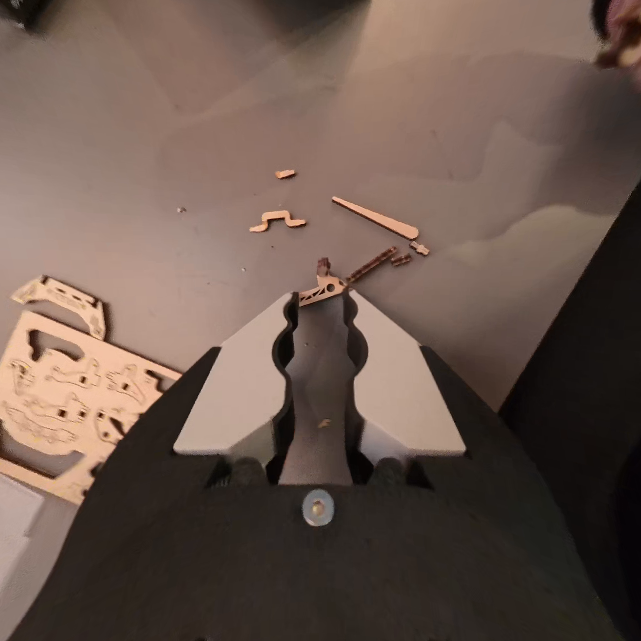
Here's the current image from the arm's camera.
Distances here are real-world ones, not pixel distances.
line length the spot at (218, 471) to the spot at (560, 156)	230mm
line length the spot at (326, 11) to the spot at (307, 19)	12mm
line length the spot at (365, 517) to the spot at (231, 616)	24mm
the spot at (558, 163) range from camera	157mm
nearer of the spot at (307, 19) and the spot at (231, 616)	the spot at (231, 616)
depth diff the spot at (560, 156) - the spot at (218, 471)	97mm
greater camera distance (the spot at (365, 517), the spot at (326, 11))	the spot at (326, 11)
